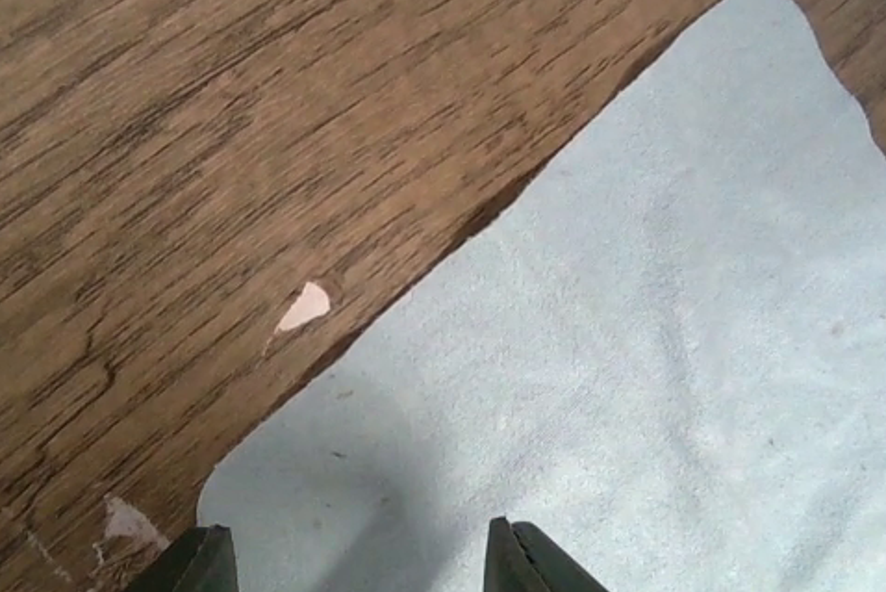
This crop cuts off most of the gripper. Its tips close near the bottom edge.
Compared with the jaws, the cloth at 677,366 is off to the right.
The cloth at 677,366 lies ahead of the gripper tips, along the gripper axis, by 3.2 centimetres.
